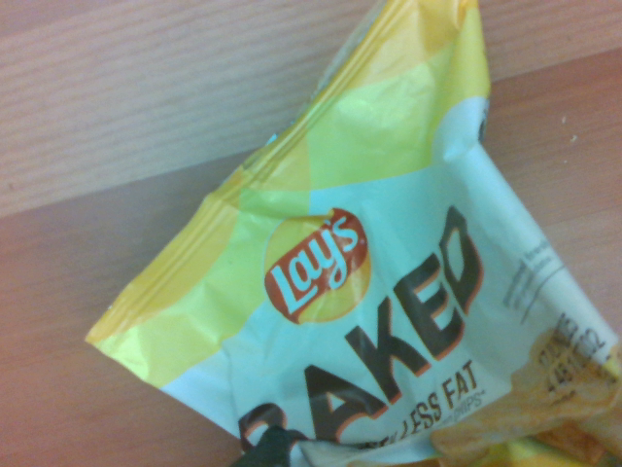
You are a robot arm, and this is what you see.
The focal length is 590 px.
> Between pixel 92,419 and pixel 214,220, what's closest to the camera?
pixel 214,220
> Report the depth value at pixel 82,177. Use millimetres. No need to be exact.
138 mm
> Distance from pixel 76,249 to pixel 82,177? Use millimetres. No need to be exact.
17 mm
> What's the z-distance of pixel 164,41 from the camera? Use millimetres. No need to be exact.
134 mm
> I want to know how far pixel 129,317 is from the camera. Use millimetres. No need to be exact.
125 mm
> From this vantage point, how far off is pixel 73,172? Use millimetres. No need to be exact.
138 mm
